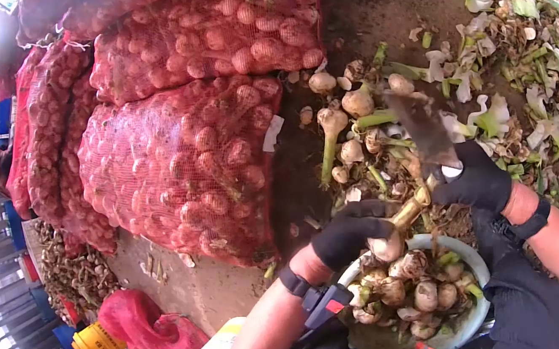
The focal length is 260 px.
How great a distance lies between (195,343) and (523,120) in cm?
119.2

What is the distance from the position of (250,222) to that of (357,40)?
1.450 ft

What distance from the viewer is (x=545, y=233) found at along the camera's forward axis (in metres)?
0.169

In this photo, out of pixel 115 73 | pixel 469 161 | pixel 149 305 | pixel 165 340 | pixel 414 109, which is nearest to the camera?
pixel 414 109

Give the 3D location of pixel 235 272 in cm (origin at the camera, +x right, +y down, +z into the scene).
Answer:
(-12.6, 26.2, 66.0)

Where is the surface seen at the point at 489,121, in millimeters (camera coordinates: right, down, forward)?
(397, -103, 369)

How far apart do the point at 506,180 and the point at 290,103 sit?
45.3 centimetres

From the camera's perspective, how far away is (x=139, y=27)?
47.4 centimetres

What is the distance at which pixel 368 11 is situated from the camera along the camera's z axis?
1.535ft

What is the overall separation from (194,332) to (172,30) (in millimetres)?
940

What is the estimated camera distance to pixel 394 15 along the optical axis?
17.96 inches

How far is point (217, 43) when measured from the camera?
1.494ft

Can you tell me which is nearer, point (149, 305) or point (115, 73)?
point (115, 73)

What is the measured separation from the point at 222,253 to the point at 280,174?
224 mm

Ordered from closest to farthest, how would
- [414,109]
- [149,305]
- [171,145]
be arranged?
[414,109] → [171,145] → [149,305]

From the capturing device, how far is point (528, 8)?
25.1cm

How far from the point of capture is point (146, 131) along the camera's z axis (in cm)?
51.1

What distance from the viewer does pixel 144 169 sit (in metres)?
0.507

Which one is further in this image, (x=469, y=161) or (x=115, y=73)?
(x=115, y=73)

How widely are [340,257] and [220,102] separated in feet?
1.111

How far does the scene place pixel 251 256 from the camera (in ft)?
1.720

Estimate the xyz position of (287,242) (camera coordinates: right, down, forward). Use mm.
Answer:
(14, 151, 565)
